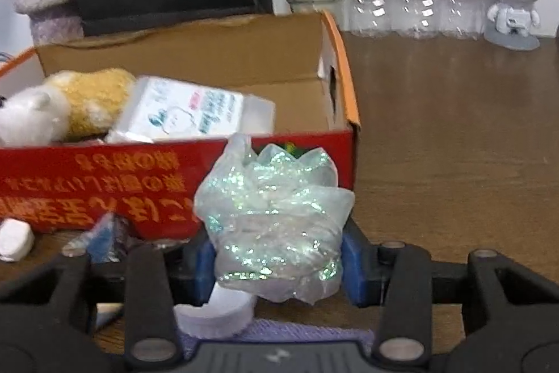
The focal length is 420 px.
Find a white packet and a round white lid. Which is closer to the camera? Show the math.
White packet: pixel (188, 114), depth: about 22.5 cm
Round white lid: pixel (216, 316), depth: about 16.3 cm
Depths: 16.3 < 22.5
Closer: round white lid
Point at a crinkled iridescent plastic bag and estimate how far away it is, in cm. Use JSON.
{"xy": [273, 217], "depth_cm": 12.9}
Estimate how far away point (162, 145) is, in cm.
20.1
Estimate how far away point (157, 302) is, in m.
0.070
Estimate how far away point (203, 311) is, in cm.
16.5
